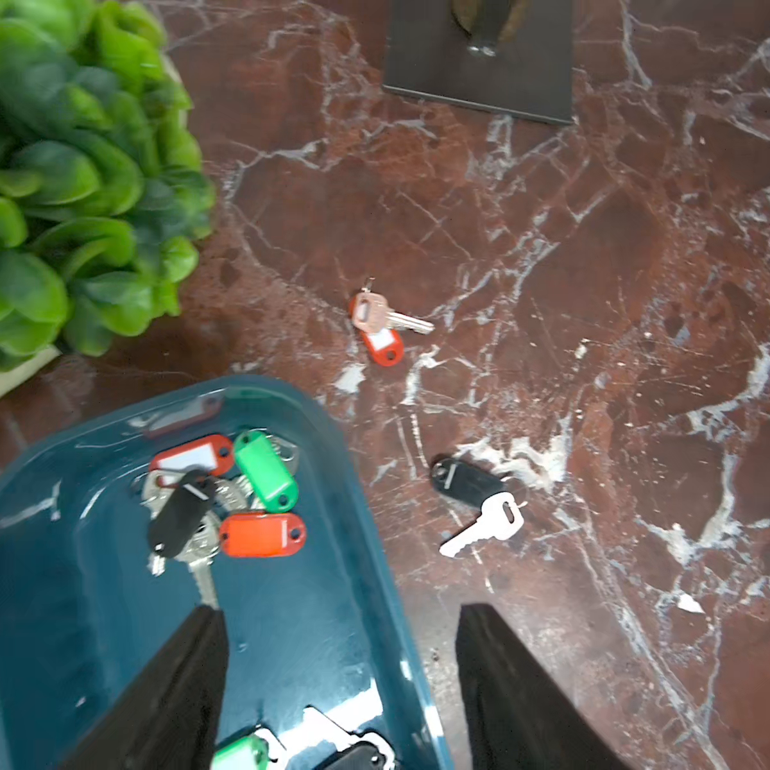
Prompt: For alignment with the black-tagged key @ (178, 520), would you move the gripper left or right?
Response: Left.

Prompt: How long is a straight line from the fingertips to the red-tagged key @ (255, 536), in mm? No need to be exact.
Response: 158 mm, roughly.

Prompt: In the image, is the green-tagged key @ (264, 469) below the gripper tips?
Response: No.

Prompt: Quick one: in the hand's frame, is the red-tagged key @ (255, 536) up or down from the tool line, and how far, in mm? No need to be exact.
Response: The up/down move of the end effector in its own frame that lines it up with the red-tagged key @ (255, 536) is 94 mm down.

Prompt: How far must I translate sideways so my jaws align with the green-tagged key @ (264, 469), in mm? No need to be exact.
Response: Roughly 44 mm to the left.

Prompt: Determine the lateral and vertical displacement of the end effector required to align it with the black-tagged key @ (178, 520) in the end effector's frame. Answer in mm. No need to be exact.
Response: Go 90 mm to the left and 84 mm down.

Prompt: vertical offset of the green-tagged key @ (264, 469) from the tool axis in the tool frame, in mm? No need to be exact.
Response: Move the gripper 65 mm down.

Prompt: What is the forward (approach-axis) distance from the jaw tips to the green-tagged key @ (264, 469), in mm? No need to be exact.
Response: Around 138 mm forward.

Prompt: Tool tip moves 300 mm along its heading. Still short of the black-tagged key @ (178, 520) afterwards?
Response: no

